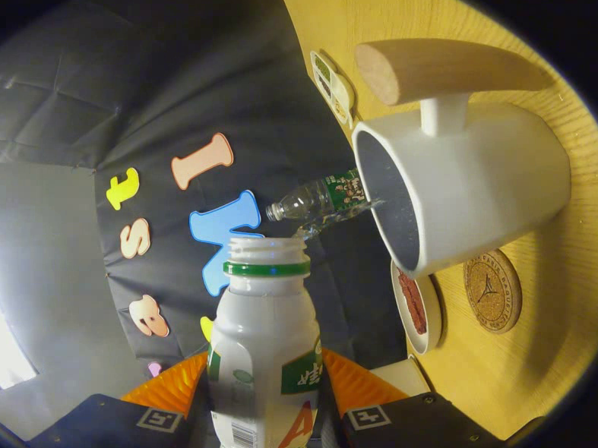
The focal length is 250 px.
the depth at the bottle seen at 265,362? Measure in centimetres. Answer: 8.3 cm.
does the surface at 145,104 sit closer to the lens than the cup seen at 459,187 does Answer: No.
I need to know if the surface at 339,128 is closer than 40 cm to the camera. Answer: No.
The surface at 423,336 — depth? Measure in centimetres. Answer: 30.1 cm.
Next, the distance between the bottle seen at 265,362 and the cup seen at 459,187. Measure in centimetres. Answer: 9.6 cm.
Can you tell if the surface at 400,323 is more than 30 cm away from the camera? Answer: Yes.
